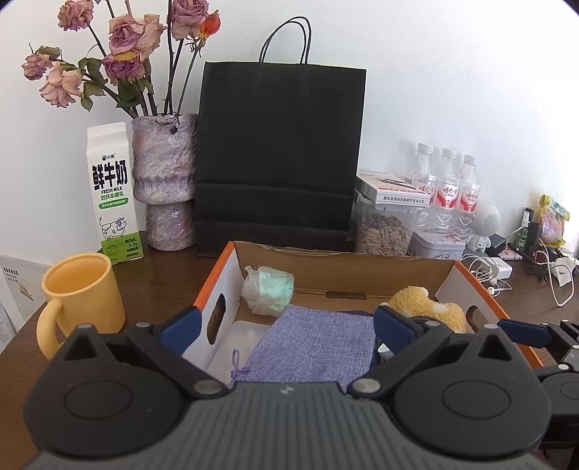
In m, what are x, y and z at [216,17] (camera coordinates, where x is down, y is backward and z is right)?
(-0.259, -0.224, -0.082)

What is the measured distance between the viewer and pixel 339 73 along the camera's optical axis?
0.341 metres

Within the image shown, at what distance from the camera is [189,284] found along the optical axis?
0.377m

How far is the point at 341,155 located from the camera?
15.40 inches

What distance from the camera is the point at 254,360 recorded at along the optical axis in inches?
7.80

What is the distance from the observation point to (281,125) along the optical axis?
38.1cm

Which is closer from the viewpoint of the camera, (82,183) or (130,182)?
(130,182)

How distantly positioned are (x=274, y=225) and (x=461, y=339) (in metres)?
0.379

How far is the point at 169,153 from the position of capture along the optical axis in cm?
38.2

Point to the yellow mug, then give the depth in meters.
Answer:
(85, 297), 0.215 meters

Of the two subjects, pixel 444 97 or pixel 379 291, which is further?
pixel 444 97

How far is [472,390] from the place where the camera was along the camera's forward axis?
48mm

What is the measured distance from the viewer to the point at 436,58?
409 mm

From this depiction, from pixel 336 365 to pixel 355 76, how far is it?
37.6 cm

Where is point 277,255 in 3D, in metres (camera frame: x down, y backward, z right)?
(0.018, -0.355, -0.014)

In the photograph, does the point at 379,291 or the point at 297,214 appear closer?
the point at 379,291

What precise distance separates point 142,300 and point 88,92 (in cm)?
33.8

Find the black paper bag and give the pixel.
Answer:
(279,156)

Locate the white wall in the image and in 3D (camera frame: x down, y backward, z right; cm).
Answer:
(452, 90), at (-32.5, -43.5, 35.5)

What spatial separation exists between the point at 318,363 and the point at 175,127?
37.0 centimetres
